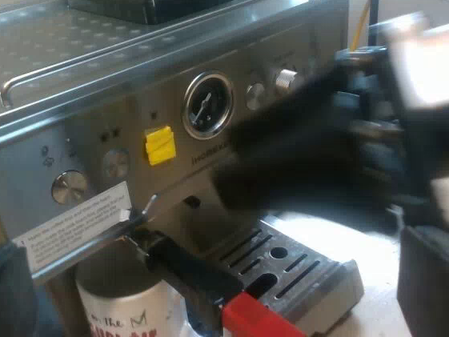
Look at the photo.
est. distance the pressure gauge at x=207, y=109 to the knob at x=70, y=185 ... 10 cm.
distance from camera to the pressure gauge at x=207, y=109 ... 31 cm.
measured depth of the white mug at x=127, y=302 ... 35 cm.
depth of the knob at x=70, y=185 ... 26 cm.
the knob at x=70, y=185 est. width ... 2 cm.
